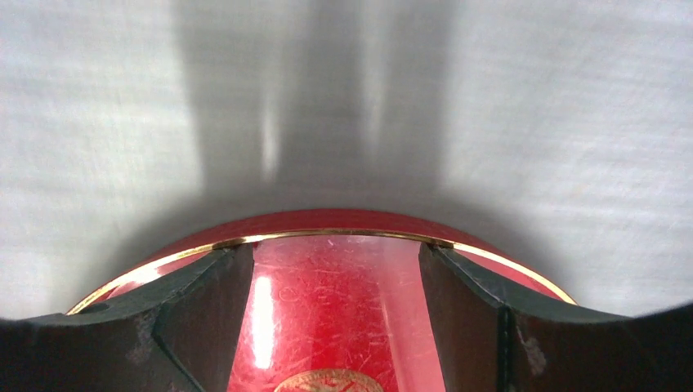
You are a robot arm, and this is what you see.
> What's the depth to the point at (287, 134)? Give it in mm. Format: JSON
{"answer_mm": 129}
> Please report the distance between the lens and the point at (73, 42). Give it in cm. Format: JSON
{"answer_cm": 10.9}
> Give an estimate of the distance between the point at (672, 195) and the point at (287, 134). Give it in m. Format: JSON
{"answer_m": 0.168}
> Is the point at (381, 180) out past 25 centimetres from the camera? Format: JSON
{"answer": false}
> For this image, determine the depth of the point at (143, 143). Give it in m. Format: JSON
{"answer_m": 0.128}
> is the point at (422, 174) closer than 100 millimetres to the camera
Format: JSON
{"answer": false}
